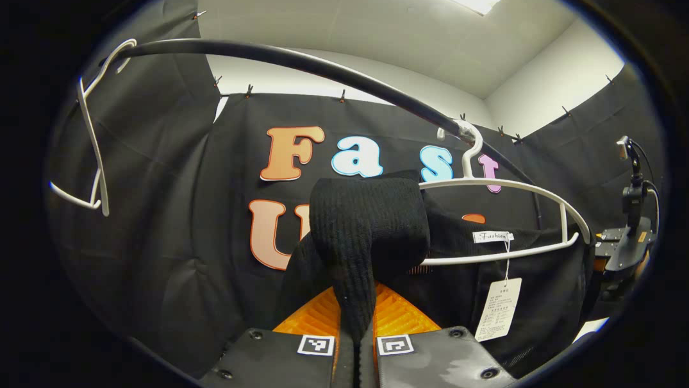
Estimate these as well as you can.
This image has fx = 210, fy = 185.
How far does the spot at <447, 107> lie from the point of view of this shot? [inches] about 67.8 inches
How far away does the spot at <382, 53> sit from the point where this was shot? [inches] about 61.1 inches
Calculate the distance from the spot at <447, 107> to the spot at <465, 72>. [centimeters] about 68.7 centimeters
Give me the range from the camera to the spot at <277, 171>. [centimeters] about 81.5 centimeters
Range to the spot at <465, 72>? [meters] about 1.664 meters
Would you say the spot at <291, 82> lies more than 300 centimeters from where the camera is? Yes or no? no
